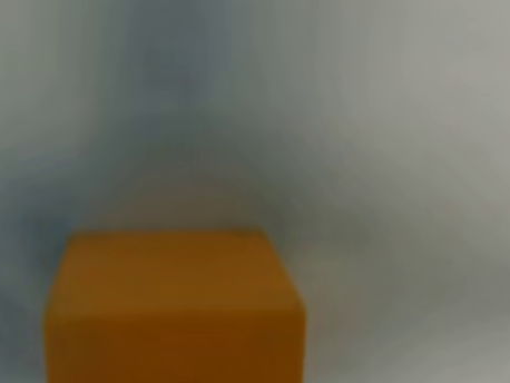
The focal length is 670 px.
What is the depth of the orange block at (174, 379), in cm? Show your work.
Real size ≈ 4.0 cm
Edges: (47, 381), (302, 378)
Size in the image = √((302 − 47)² + (381 − 378)²) = 255 px
Distance from the camera = focal length × real size ÷ size in the image = 670 × 4.0 ÷ 255 = 10.5 cm
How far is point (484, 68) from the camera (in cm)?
13.1
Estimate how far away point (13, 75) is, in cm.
13.1
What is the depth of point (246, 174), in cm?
13.8
